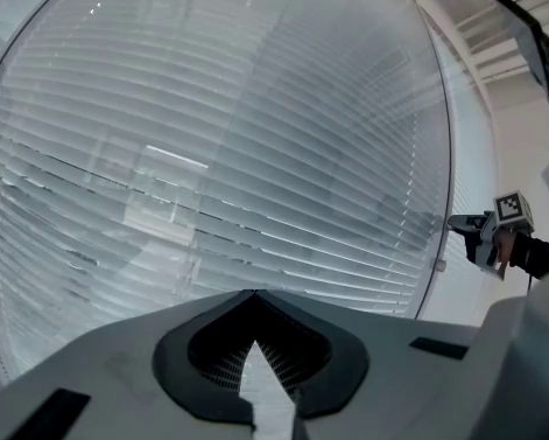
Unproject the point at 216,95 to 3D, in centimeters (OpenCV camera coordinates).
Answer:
(-7.1, -15.9, 18.4)

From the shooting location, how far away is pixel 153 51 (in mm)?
139

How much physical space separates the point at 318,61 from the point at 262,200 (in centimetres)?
25.4

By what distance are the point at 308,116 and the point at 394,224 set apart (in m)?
0.258

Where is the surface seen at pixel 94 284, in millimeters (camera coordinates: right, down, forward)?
(-223, 89, 151)

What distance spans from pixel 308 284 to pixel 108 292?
277 millimetres

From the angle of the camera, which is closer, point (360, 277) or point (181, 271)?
point (181, 271)

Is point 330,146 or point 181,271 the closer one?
point 181,271

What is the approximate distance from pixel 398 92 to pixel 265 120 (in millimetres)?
332

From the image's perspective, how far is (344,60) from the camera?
24.2 cm

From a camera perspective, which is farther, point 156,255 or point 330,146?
point 330,146

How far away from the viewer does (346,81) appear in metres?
0.249

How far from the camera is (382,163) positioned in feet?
0.955

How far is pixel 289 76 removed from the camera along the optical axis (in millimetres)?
214

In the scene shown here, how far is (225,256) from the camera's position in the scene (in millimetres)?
212

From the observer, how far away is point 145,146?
0.531 ft

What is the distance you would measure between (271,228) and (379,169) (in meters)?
0.224

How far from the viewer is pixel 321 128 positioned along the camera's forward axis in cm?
24.1

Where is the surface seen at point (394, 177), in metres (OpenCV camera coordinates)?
(0.232, -0.076, 0.306)

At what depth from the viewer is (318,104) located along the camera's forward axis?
0.235 metres

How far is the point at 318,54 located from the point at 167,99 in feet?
0.840
